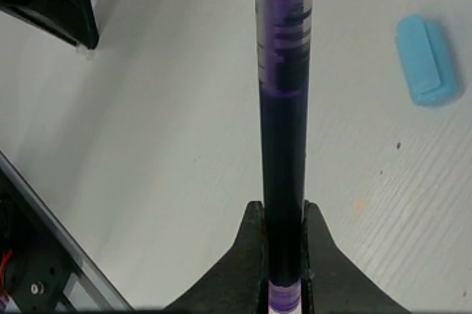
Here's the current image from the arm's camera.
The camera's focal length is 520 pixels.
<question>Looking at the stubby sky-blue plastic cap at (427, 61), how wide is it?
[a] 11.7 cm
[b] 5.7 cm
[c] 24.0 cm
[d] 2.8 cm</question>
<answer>[d] 2.8 cm</answer>
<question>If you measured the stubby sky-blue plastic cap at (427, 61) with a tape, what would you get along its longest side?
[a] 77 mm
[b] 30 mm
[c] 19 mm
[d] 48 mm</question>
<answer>[d] 48 mm</answer>
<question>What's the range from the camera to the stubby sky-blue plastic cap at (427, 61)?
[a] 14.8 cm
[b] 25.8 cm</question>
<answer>[b] 25.8 cm</answer>
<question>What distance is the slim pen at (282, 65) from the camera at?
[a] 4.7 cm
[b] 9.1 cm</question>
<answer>[b] 9.1 cm</answer>
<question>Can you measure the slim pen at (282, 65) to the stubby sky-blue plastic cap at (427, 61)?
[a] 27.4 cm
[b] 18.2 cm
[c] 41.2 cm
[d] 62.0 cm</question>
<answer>[b] 18.2 cm</answer>
